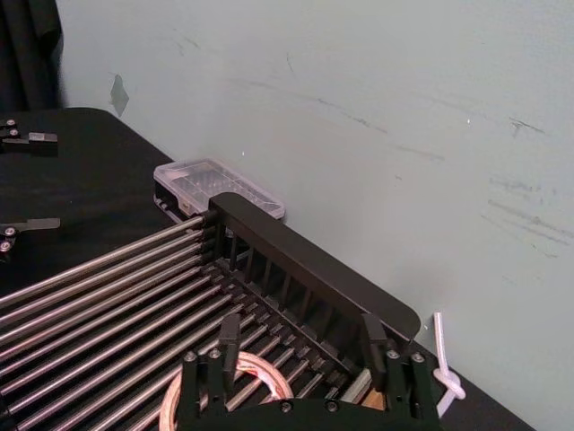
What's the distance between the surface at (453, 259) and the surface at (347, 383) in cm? ~14.0 cm
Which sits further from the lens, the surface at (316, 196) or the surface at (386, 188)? The surface at (316, 196)
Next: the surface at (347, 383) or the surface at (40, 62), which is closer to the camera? The surface at (347, 383)
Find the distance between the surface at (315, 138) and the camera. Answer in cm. ~37.4 cm
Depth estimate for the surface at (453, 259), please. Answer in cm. ~31.0 cm
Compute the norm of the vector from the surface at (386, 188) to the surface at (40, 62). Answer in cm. ~81.7 cm
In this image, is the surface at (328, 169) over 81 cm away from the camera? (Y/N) N
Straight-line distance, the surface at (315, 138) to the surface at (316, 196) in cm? ~6.4 cm
